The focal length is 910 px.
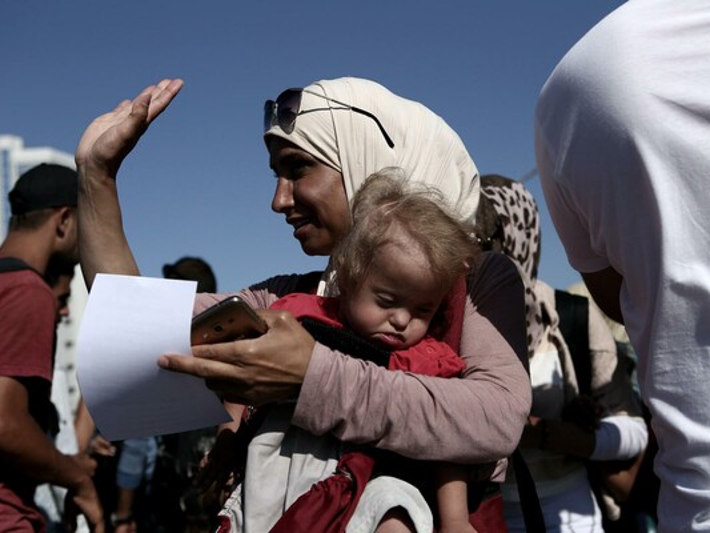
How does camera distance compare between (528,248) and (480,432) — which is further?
(528,248)

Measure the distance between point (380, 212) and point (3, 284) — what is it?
184 cm

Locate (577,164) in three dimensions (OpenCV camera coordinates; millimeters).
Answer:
(377, -173, 1534)

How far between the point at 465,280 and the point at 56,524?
325 centimetres

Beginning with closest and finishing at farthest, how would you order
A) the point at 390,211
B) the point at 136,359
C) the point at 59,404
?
the point at 136,359 < the point at 390,211 < the point at 59,404

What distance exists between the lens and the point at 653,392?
1.50 meters

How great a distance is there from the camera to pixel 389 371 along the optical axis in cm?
172

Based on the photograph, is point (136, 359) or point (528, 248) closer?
point (136, 359)

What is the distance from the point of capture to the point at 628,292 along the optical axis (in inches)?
62.1

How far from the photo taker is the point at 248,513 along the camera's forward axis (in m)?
1.70

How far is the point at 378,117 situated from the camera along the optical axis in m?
2.15

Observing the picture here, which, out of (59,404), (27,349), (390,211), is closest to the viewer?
(390,211)

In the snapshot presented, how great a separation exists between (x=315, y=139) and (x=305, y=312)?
18.7 inches

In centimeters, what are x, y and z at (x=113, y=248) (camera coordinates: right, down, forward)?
(-54, -4, 203)

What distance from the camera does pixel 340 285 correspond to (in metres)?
1.91

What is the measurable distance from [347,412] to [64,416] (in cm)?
373

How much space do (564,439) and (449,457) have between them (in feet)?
5.00

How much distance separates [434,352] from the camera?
72.5 inches

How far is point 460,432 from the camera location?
1.68 meters

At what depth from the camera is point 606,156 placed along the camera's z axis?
4.85 ft

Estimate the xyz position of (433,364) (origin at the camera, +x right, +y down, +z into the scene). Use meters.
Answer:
(0.16, 0.19, 1.80)

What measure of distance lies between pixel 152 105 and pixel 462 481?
110 cm

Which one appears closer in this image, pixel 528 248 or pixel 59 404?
pixel 528 248
